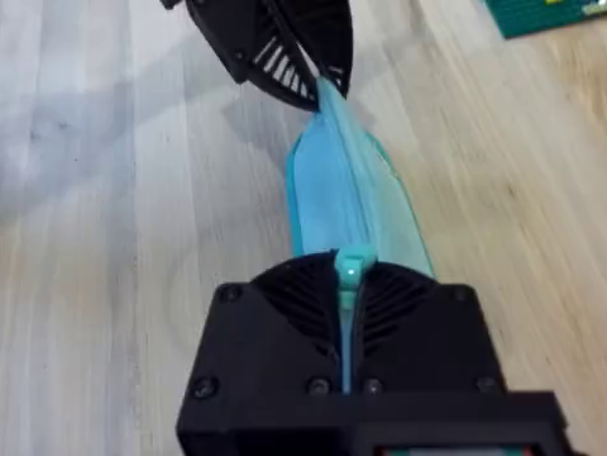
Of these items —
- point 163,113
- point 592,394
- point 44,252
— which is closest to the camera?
point 592,394

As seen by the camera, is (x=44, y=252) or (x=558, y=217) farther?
(x=44, y=252)

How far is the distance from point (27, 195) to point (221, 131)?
0.17 metres

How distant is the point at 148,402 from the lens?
0.31 m

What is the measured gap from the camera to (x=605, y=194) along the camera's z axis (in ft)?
1.05

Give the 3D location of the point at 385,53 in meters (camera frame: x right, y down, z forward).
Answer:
(0.073, -0.155, 0.405)

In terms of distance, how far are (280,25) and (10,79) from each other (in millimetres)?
318

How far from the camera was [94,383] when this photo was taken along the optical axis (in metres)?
0.32

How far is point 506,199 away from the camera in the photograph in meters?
0.33

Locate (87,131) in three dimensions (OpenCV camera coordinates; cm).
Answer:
(-18.6, -8.4, 41.6)

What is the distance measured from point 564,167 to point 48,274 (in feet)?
1.30

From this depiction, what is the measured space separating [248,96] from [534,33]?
0.847 ft

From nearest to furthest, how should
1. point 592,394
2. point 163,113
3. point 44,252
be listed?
point 592,394 < point 44,252 < point 163,113

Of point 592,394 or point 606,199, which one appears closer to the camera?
point 592,394

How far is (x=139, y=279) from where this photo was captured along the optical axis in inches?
13.74

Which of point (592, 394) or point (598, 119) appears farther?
point (598, 119)

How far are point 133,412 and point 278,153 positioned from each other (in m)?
0.21

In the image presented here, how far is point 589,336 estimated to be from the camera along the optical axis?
0.28 m

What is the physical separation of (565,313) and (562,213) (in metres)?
0.07

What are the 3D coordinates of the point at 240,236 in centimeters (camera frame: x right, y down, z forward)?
(-4.6, 0.6, 35.2)

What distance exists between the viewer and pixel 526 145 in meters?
0.35

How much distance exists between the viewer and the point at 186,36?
1.475 ft

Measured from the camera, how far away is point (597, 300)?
0.29 m
